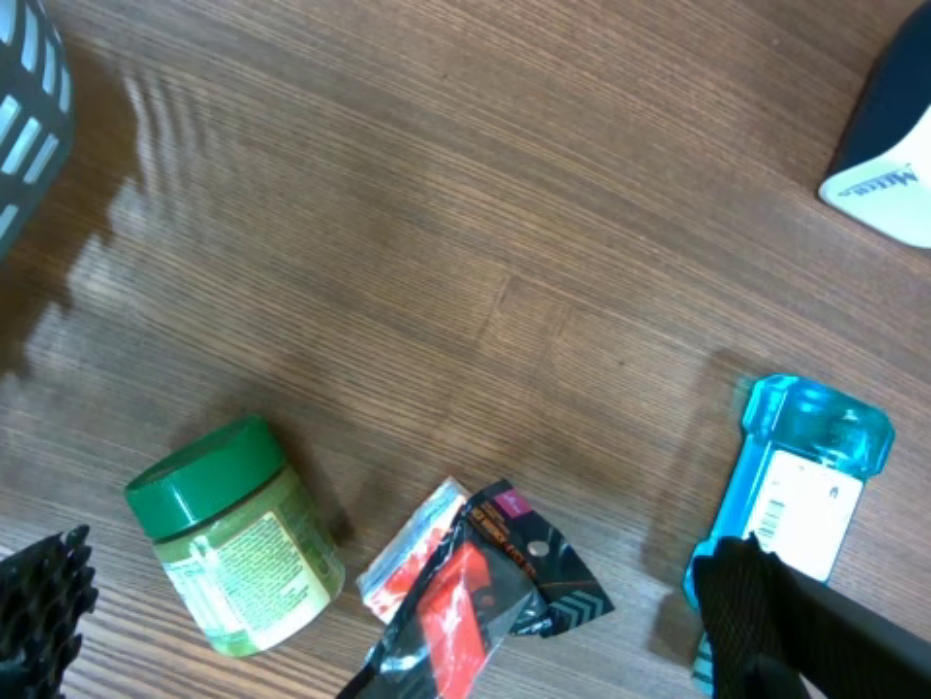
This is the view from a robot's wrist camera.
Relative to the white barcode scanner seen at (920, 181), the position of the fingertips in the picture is lower.
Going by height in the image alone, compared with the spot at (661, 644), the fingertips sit higher.
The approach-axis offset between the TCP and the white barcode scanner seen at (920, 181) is 24 centimeters.
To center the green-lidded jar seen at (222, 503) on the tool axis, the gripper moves 7 centimeters to the left and 9 centimeters down.
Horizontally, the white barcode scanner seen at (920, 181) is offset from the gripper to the right.
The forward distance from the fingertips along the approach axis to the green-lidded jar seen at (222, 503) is 12 centimeters.
